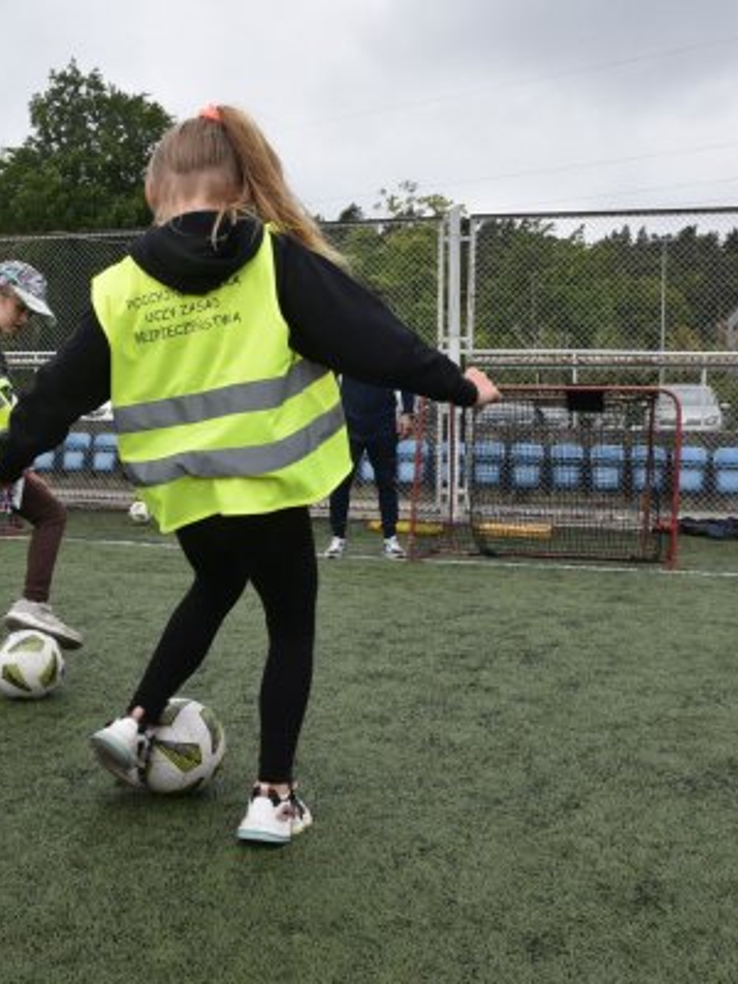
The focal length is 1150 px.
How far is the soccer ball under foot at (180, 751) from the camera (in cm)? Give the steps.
Edges: (183, 697), (183, 794)
Actual span: about 27.9 cm
Apparent span = 794 - 697 = 97 px
Depth = focal length * actual span / apparent span = 1150 * 27.9 / 97 = 330.8 cm
